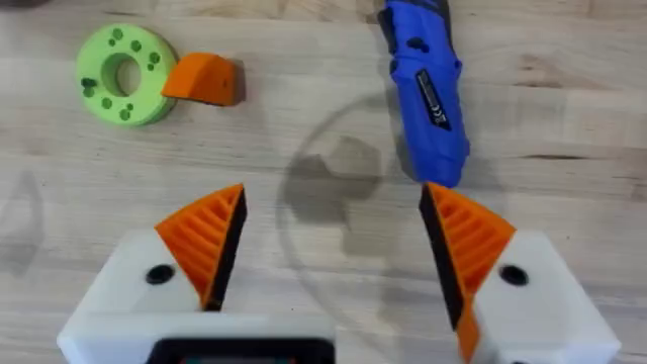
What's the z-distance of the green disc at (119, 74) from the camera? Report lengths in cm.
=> Roughly 34.2 cm
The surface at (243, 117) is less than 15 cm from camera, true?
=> No
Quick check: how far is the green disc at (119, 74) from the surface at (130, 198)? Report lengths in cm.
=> Roughly 11.7 cm
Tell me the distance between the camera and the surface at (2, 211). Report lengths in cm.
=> Roughly 37.3 cm
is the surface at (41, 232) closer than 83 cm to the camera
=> Yes
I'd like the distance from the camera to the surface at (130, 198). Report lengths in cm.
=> Roughly 35.8 cm
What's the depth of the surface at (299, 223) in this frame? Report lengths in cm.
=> Roughly 34.7 cm
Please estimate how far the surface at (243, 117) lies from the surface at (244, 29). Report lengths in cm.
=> Roughly 7.8 cm
